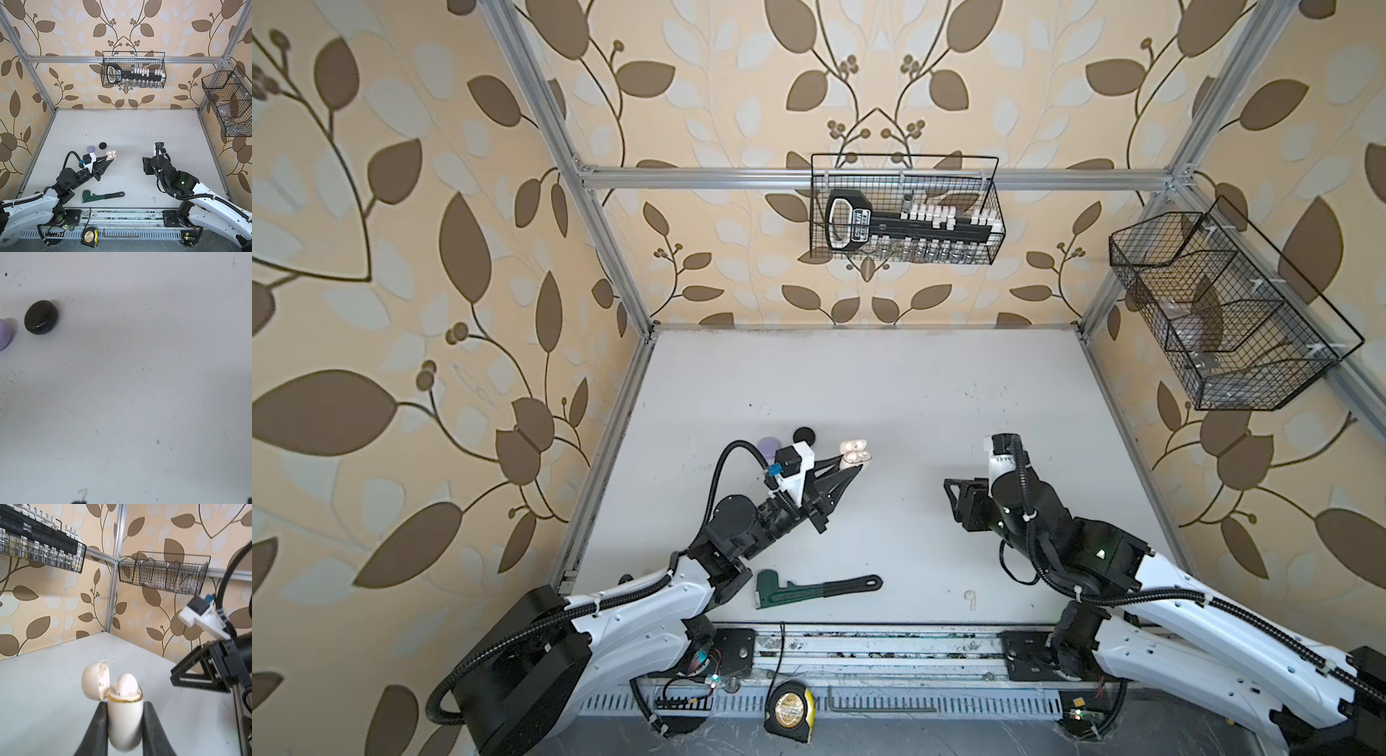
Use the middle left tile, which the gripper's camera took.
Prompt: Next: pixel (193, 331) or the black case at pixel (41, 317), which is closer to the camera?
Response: pixel (193, 331)

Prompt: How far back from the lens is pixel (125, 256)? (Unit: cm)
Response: approx. 41 cm

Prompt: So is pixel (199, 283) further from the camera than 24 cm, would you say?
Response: yep

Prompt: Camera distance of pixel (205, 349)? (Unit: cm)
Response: approx. 30 cm

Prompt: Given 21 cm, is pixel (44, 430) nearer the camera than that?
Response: nope

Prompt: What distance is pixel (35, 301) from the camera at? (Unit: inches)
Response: approx. 18 in

